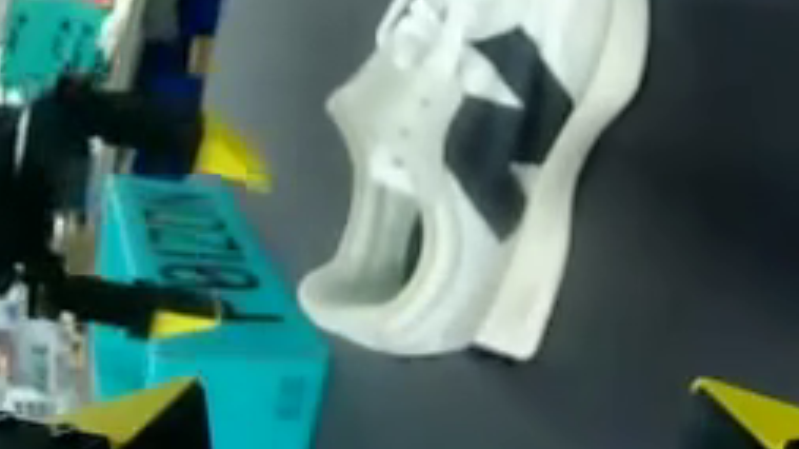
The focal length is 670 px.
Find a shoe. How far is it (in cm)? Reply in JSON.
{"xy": [506, 52], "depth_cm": 31.6}
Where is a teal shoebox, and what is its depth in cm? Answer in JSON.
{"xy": [165, 232], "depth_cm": 66.9}
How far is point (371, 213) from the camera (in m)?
0.35
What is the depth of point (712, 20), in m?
0.29
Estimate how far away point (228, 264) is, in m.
0.65
